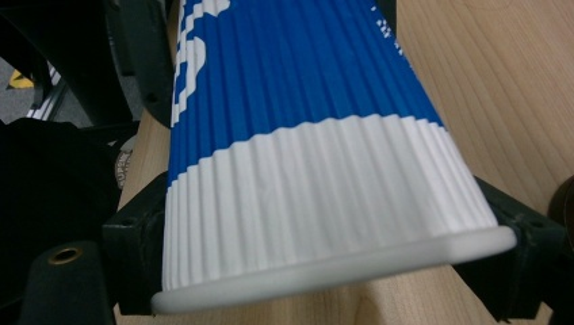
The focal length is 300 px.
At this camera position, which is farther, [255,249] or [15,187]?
[15,187]

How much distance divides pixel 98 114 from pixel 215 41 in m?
0.411

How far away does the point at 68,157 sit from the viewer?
0.245m

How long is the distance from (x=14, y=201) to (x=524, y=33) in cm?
39.2

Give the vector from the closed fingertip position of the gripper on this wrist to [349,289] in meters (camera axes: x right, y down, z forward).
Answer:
(0.021, 0.054, 0.027)

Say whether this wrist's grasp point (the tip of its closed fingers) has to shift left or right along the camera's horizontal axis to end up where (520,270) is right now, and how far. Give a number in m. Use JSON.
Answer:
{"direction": "right", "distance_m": 0.039}

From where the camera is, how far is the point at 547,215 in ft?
0.503

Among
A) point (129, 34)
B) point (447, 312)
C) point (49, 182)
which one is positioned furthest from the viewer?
point (49, 182)

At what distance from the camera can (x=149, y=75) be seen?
76 millimetres

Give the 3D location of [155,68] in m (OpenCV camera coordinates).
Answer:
(-0.034, -0.024, 0.076)

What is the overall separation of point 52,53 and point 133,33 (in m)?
0.345

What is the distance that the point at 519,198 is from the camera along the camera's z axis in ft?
0.521

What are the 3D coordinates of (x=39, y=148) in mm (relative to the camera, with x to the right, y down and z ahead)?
(-198, -11, 234)

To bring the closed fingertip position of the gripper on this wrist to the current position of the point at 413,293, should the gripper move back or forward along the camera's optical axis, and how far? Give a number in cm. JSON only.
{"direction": "forward", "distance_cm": 2.5}

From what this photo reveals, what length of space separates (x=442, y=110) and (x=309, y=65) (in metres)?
0.165

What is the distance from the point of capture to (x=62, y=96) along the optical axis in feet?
2.997

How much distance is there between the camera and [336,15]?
6.6 cm

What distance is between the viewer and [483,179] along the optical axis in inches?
6.53

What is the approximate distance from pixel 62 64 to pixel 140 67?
0.354 meters

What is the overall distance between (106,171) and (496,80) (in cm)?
31.5

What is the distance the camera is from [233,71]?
0.061 metres

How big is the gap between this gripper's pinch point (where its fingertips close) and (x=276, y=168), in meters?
0.060

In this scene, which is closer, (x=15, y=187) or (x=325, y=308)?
(x=325, y=308)

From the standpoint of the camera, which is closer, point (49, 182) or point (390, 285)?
point (390, 285)

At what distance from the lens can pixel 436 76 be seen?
0.684 ft

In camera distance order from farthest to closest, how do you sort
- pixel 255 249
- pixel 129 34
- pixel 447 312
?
1. pixel 447 312
2. pixel 129 34
3. pixel 255 249

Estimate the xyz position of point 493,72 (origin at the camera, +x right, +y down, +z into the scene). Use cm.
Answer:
(14.7, -6.4, 20.8)
